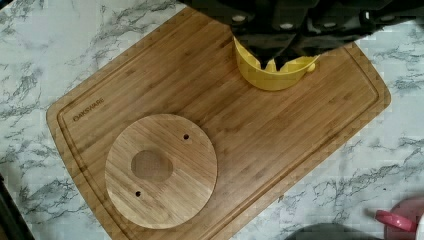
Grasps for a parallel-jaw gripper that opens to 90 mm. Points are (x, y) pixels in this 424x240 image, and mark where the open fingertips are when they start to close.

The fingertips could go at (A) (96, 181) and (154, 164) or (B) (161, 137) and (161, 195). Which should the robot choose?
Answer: B

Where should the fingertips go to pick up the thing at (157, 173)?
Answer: [[144, 189], [160, 145]]

